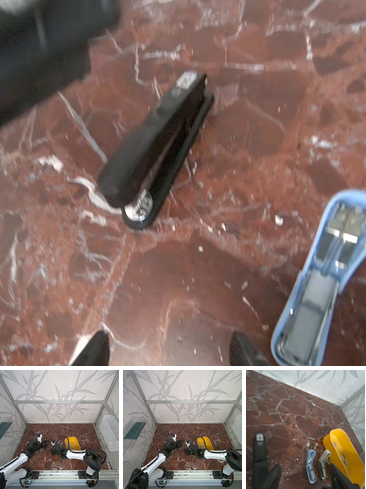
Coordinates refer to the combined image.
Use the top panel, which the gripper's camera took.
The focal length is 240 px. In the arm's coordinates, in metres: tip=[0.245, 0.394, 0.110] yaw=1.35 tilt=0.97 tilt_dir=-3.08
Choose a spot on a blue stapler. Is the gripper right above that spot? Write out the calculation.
Blue stapler: at (330, 279)
Where the gripper would land: (212, 335)
Error right in the picture ≈ 0.080 m
Error up in the picture ≈ 0.030 m
Picture right, in the arm's axes = (cos(yaw), sin(yaw)) = (cos(1.35), sin(1.35)) = (0.219, 0.976)
Picture up, in the arm's axes = (-sin(yaw), cos(yaw)) = (-0.976, 0.219)
Move = error right × picture right + error up × picture up = 0.080 × (0.219, 0.976) + 0.030 × (-0.976, 0.219) = (-0.012, 0.085) m
New position = tip + move = (0.245, 0.394) + (-0.012, 0.085) = (0.233, 0.479) m
Length of the move = √((-0.012)² + 0.085²) = 0.086 m
Lined up (within 0.02 m)? 0.086 ≥ 0.02, so no
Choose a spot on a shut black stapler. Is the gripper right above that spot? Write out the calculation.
Shut black stapler: at (158, 147)
Where the gripper would land: (212, 335)
Error right in the picture ≈ -0.024 m
Error up in the picture ≈ 0.132 m
Picture right, in the arm's axes = (cos(yaw), sin(yaw)) = (cos(1.35), sin(1.35)) = (0.219, 0.976)
Picture up, in the arm's axes = (-sin(yaw), cos(yaw)) = (-0.976, 0.219)
Move = error right × picture right + error up × picture up = -0.024 × (0.219, 0.976) + 0.132 × (-0.976, 0.219) = (-0.134, 0.005) m
New position = tip + move = (0.245, 0.394) + (-0.134, 0.005) = (0.111, 0.399) m
Length of the move = √((-0.134)² + 0.005²) = 0.134 m
Lined up (within 0.02 m)? 0.134 ≥ 0.02, so no
